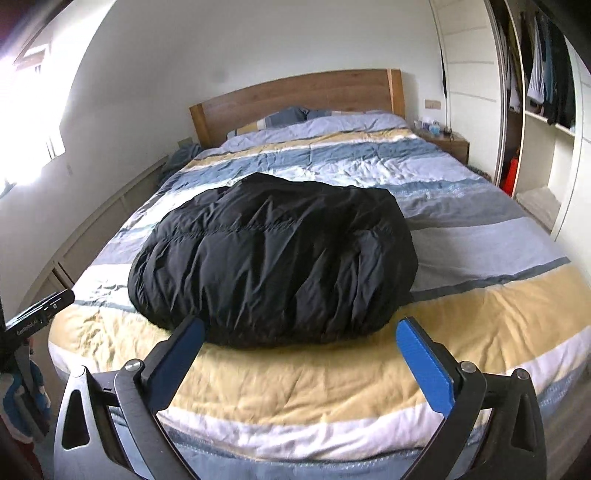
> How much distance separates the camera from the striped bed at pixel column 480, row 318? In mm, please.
290
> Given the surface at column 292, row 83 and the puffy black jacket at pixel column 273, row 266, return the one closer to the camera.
puffy black jacket at pixel column 273, row 266
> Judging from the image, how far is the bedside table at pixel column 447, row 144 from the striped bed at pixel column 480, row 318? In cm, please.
170.2
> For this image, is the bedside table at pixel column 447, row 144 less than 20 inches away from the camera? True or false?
false
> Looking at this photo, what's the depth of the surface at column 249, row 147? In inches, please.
57.5
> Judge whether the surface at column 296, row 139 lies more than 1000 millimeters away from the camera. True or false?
true
